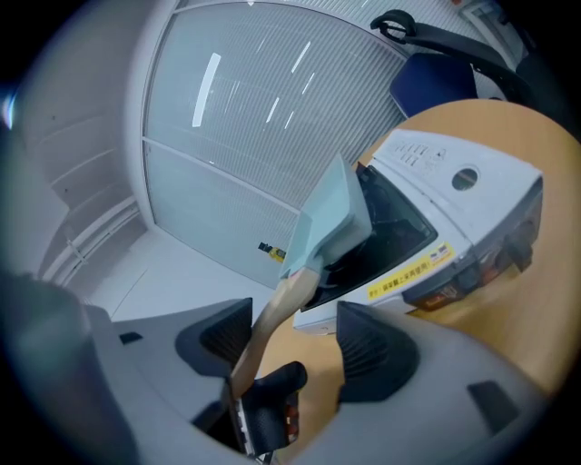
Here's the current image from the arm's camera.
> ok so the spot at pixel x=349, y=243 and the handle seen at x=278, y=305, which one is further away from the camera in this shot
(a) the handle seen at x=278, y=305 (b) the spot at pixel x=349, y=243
b
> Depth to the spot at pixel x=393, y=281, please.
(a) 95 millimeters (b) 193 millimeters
a
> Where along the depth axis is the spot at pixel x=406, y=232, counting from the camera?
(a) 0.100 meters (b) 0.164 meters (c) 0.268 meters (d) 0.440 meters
a
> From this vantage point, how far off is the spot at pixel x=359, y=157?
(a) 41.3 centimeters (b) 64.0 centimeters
b
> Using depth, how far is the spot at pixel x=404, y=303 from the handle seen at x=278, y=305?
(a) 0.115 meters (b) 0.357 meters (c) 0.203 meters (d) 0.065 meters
a
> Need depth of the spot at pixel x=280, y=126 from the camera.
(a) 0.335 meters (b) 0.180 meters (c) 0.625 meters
c
